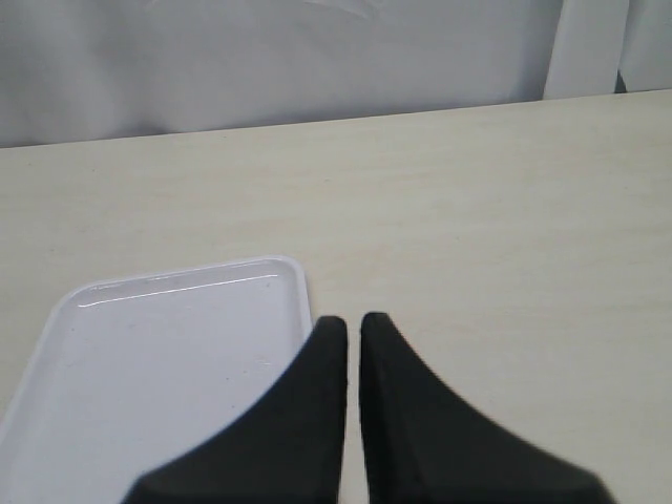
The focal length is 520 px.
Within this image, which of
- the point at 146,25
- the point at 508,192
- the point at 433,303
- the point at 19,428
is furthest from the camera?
the point at 146,25

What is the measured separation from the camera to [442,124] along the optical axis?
2.169ft

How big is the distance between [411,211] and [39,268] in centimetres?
34.6

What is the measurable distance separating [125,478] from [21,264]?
0.271 metres

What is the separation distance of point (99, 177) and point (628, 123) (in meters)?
0.627

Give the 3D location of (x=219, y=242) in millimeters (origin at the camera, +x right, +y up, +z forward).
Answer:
(-108, -11, 485)

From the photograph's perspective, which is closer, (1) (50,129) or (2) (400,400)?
(2) (400,400)

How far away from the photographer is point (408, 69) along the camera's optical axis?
679 millimetres

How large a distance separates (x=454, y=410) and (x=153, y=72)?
679mm

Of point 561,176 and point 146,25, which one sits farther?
point 146,25

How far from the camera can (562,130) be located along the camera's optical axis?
618mm

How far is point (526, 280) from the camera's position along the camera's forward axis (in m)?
0.409

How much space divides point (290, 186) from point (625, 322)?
338 millimetres

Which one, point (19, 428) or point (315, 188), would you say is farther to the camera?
point (315, 188)

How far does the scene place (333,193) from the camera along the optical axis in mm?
540

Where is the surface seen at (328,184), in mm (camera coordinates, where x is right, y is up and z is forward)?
(-8, 50, 557)

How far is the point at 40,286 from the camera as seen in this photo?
45.1 cm

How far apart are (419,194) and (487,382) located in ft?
0.768

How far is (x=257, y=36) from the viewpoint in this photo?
0.644 metres

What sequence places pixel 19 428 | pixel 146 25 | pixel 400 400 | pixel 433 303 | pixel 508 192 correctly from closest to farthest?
pixel 400 400 → pixel 19 428 → pixel 433 303 → pixel 508 192 → pixel 146 25

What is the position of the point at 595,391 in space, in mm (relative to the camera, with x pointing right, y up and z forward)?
(162, -100, 324)

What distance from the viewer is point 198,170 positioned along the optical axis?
2.002ft

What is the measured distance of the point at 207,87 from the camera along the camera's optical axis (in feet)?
2.231
